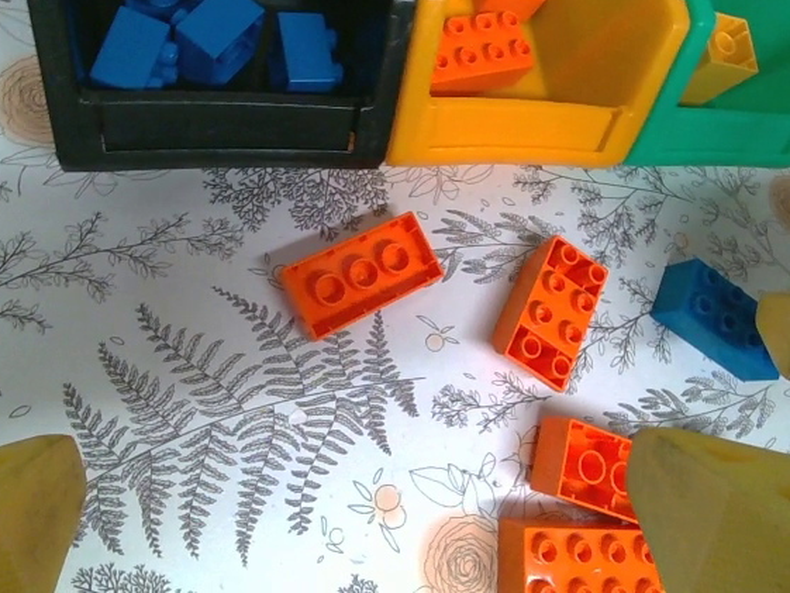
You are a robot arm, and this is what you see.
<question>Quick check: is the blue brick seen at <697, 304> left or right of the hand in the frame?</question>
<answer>Right</answer>
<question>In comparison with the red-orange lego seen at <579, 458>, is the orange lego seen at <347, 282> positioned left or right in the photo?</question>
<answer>Left</answer>
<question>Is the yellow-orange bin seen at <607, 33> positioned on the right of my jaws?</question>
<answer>Yes</answer>
